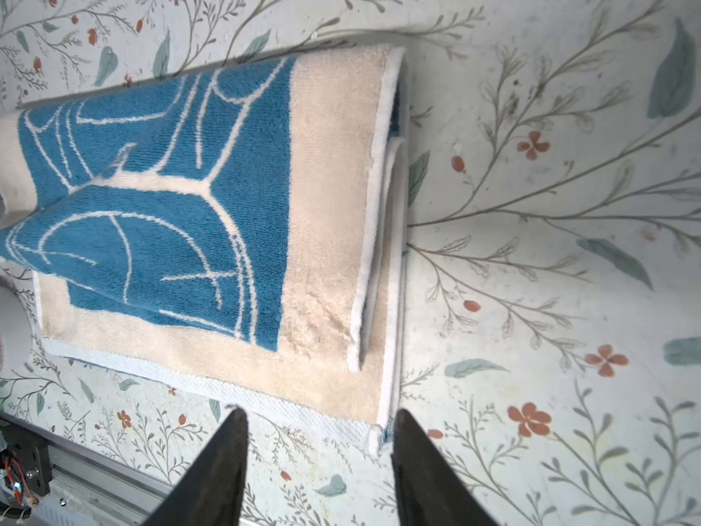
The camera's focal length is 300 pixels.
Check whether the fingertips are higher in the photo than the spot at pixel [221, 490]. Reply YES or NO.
YES.
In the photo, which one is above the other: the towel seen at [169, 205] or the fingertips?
The towel seen at [169, 205] appears above the fingertips in the photo.
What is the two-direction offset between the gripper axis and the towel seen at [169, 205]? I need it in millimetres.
Move the gripper 91 mm to the left and 32 mm up.
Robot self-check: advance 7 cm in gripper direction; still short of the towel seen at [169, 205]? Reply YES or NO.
YES
